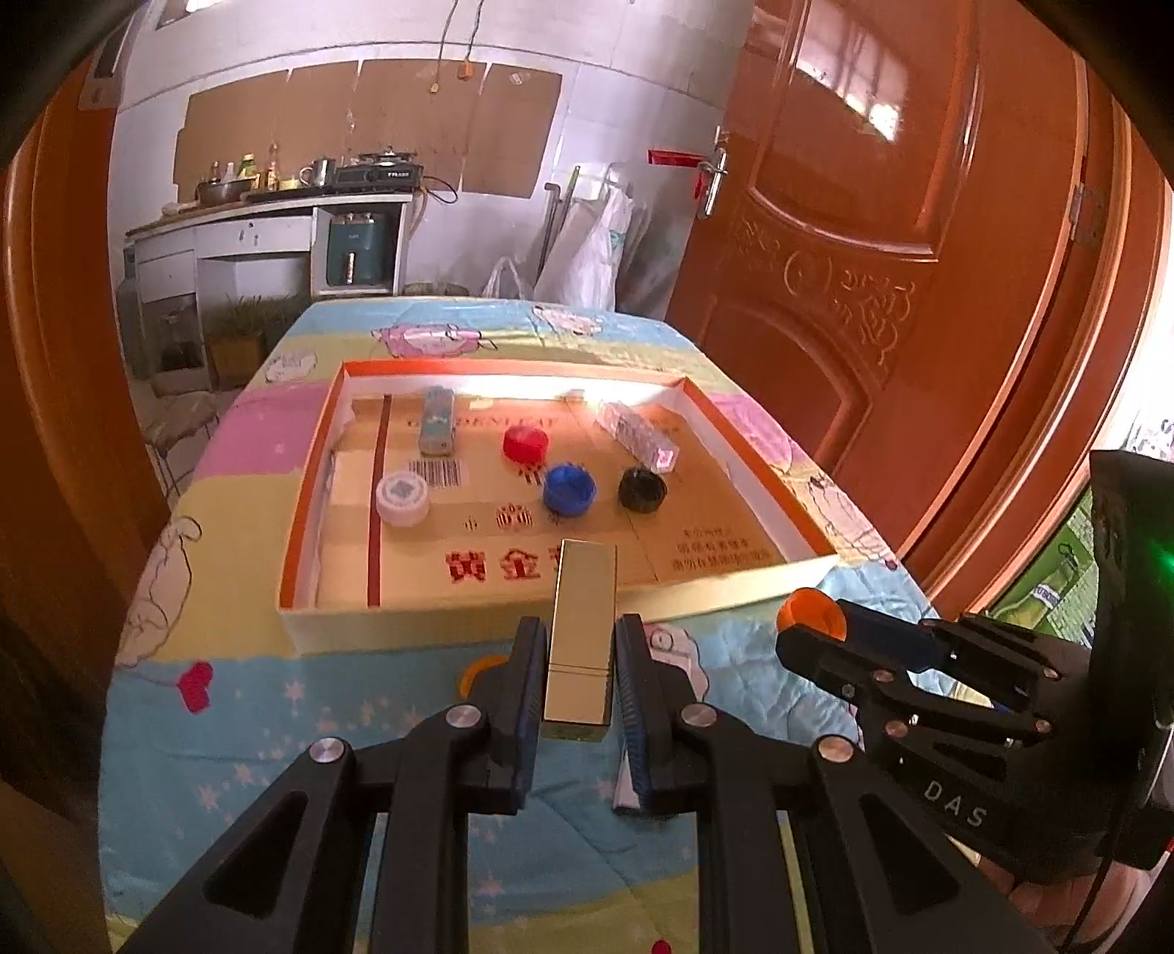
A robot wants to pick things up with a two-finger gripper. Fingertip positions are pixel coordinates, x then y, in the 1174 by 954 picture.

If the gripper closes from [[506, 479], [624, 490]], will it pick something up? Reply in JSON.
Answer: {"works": false, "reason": "blocked"}

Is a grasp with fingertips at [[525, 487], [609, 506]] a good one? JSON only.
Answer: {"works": true}

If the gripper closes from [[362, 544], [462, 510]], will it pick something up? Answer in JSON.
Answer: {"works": false, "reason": "slips"}

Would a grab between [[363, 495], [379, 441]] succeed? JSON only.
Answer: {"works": false, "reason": "misses"}

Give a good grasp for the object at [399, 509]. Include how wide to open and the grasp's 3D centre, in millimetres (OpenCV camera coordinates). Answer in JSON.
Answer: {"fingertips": [[357, 508], [447, 501]], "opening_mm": 51, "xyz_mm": [-99, -5, 232]}

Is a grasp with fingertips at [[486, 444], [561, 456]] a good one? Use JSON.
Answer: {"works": true}

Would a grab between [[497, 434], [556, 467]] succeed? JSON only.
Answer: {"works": true}

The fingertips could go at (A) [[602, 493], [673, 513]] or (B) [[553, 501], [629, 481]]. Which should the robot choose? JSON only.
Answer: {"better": "A", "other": "finger_hits_object"}

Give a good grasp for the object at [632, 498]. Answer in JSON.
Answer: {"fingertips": [[602, 483], [676, 512]]}

